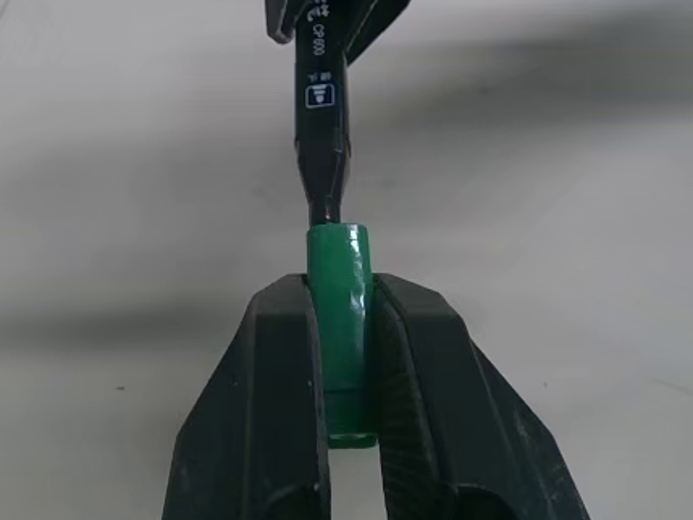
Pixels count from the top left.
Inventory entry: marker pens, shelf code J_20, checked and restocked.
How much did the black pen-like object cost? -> I can't tell its price from the photo.
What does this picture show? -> Dark gripper jaws at the bottom hold a green cap at the end of a black pen-like object, whose other end is held by another dark gripper at the top, above a pale grey surface.
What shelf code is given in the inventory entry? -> The shelf code is J_20.
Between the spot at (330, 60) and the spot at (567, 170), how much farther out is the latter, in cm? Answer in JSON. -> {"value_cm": 11.8}
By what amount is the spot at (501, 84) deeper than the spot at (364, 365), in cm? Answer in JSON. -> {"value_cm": 16.7}
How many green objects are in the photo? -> There is one green object.
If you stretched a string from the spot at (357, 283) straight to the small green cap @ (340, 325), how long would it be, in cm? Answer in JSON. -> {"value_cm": 0.7}
